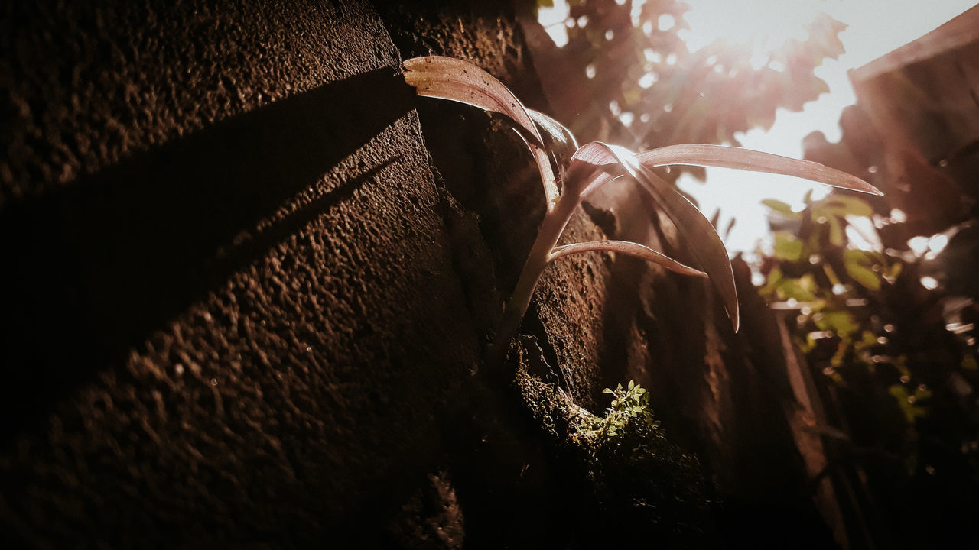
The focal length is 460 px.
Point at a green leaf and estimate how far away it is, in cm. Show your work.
Location: (675, 212)
Opposite edges: (595, 142), (738, 322)
Size in pixels = √((738 − 595)² + (322 − 142)²) = 230 px
Physical size ≈ 6.3 cm
Distance = focal length × physical size ÷ size in pixels = 460 × 6.3 ÷ 230 = 12.6 cm
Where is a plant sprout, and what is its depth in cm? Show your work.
Location: (607, 169)
Opposite edges: (404, 76), (881, 193)
Size in pixels = √((881 − 404)² + (193 − 76)²) = 491 px
Physical size ≈ 16.8 cm
Distance = focal length × physical size ÷ size in pixels = 460 × 16.8 ÷ 491 = 15.7 cm
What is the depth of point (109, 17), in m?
0.102
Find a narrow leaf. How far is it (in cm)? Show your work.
Location: (754, 164)
Opposite edges: (640, 153), (881, 194)
Size in pixels = √((881 − 640)² + (194 − 153)²) = 244 px
Physical size ≈ 8.0 cm
Distance = focal length × physical size ÷ size in pixels = 460 × 8.0 ÷ 244 = 15.1 cm
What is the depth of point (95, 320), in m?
0.088
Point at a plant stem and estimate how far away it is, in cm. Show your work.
Location: (531, 276)
Opposite edges: (490, 366), (569, 195)
Size in pixels = √((569 − 490)² + (366 − 195)²) = 188 px
Physical size ≈ 7.0 cm
Distance = focal length × physical size ÷ size in pixels = 460 × 7.0 ÷ 188 = 17.1 cm
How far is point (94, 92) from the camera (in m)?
0.097
